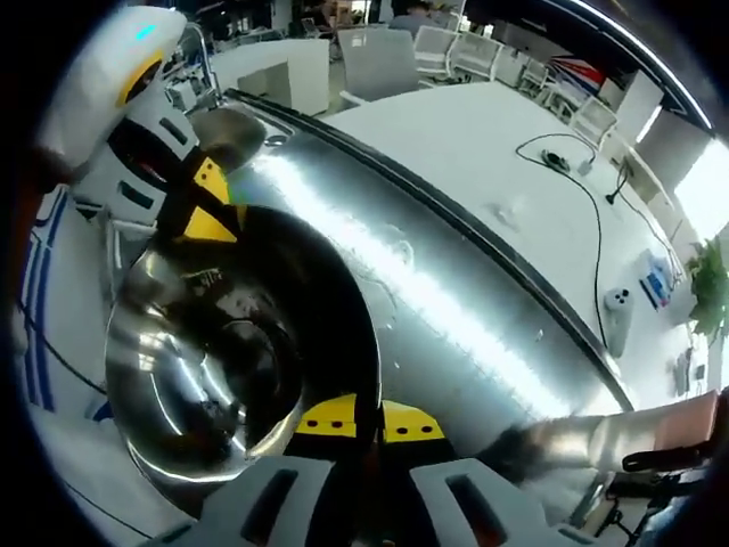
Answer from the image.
1. I want to know how far pixel (248, 168) is from the camera. Answer in mm.
284
2. Say whether pixel (281, 161) is located less than 200 mm from the camera that shot this. Write 1 for yes and 0 for no.
0
3. between pixel (478, 195) and pixel (313, 196) which is further from camera
pixel (478, 195)
4. Estimate how far from the lens pixel (471, 364) is. Answer in mm.
190
5. How far from the camera would you say pixel (498, 179) is in mm?
375
6. how far away is pixel (353, 171) from pixel (471, 364)
Answer in mm.
255
7. Pixel (353, 171) is how far from the camera in mm?
281
